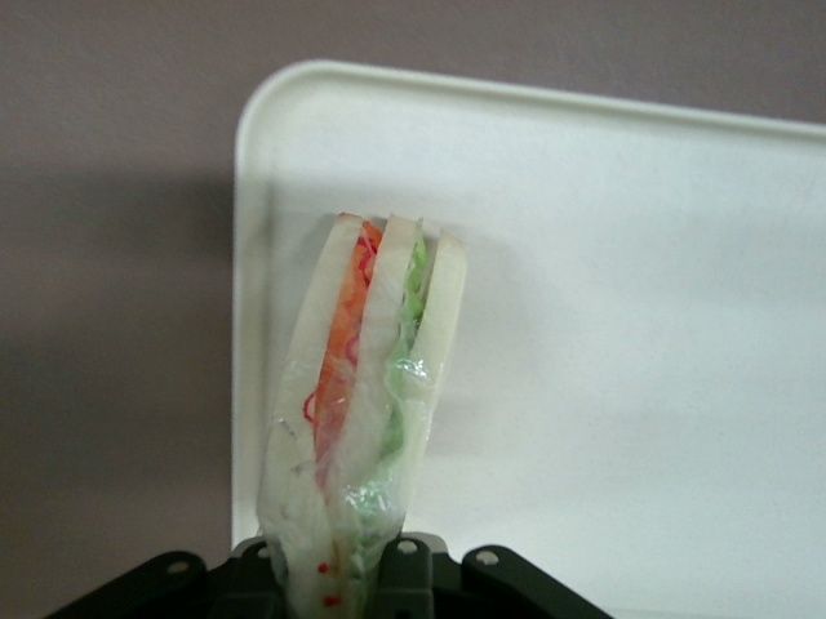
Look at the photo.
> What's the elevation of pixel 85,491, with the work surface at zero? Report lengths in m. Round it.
0.00 m.
